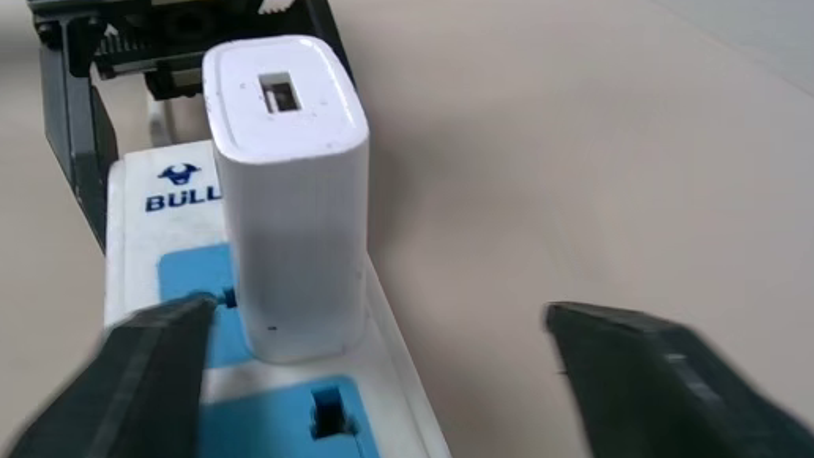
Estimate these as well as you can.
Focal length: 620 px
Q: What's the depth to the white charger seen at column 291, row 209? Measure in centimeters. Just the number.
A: 9.9
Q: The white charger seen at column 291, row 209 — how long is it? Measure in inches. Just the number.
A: 2.4
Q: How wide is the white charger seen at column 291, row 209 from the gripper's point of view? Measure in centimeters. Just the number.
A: 2.3
